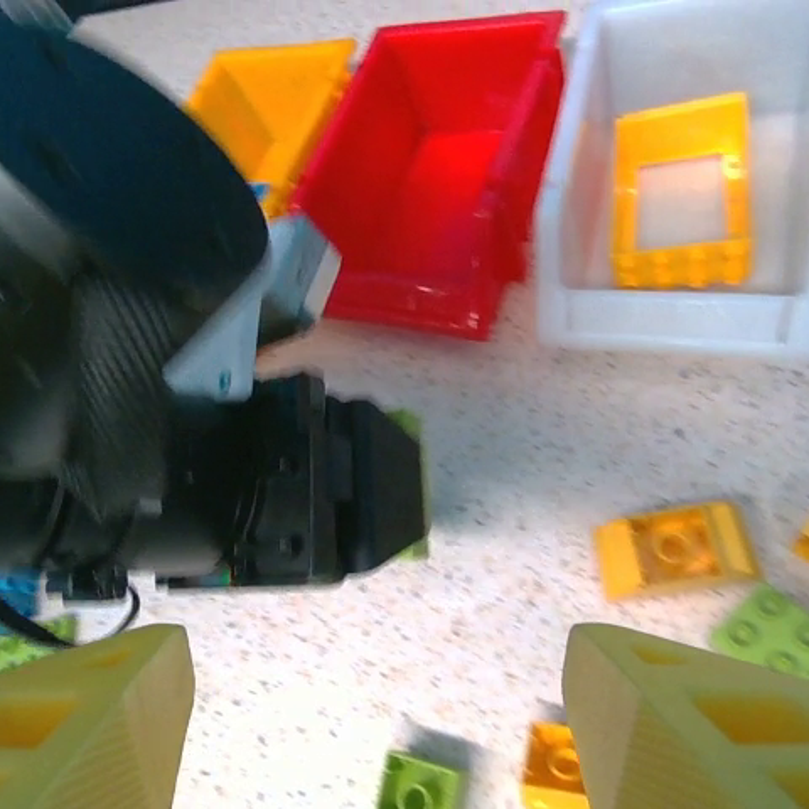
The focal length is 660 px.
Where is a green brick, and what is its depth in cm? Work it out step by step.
Pixel: (415, 782)
Opposite edges: (385, 780), (462, 780)
Size in the image = 462 - 385 = 77 px
True size ≈ 3.3 cm
Distance = focal length * true size / size in the image = 660 * 3.3 / 77 = 28.3 cm
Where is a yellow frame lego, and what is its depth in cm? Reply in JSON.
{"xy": [707, 127], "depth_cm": 35.1}
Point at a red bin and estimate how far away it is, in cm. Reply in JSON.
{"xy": [422, 176], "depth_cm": 44.4}
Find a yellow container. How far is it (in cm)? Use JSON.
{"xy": [265, 101], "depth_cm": 47.7}
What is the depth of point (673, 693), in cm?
6.9
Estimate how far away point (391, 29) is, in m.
0.400
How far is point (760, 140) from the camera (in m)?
0.362
